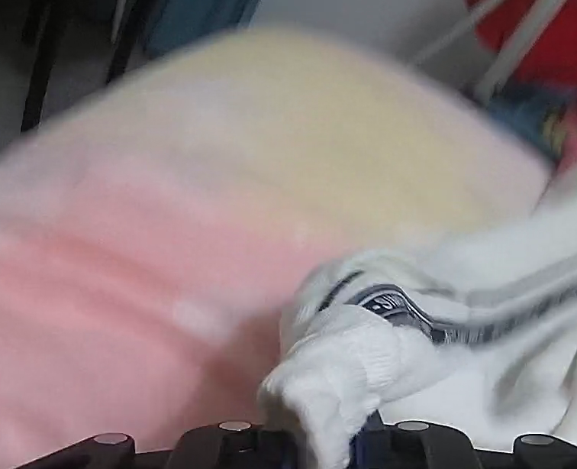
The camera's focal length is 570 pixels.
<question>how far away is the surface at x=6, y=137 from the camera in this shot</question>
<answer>126.0 cm.</answer>
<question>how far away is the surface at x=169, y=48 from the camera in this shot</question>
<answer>179.2 cm.</answer>
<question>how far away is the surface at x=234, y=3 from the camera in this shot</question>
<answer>170.2 cm.</answer>
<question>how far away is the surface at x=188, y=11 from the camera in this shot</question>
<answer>172.6 cm.</answer>
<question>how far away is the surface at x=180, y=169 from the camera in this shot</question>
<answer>33.2 cm.</answer>
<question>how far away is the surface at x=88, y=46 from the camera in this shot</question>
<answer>168.8 cm.</answer>
